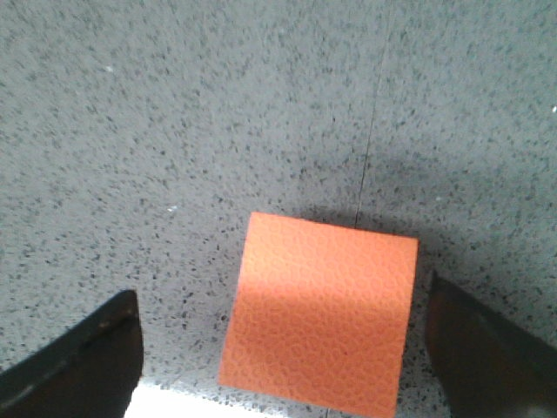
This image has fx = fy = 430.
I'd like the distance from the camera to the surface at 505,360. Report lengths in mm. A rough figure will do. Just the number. 79
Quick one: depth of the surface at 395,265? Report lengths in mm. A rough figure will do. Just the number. 150
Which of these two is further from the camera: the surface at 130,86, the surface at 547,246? surface at 130,86
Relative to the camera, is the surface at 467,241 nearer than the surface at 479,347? No
